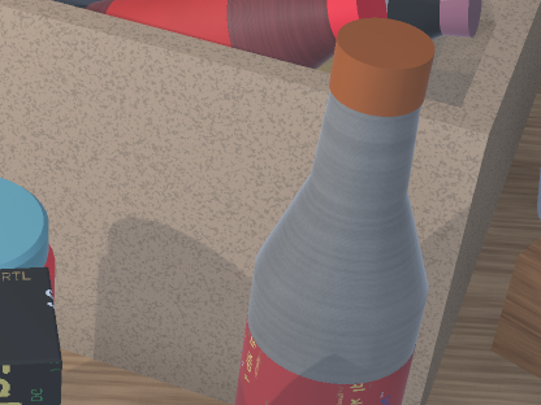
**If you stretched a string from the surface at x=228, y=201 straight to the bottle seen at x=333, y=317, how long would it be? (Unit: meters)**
0.114m

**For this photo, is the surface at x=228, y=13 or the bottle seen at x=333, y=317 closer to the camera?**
the bottle seen at x=333, y=317

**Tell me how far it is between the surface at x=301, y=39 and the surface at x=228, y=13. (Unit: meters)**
0.033m

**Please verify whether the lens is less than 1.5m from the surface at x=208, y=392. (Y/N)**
Y

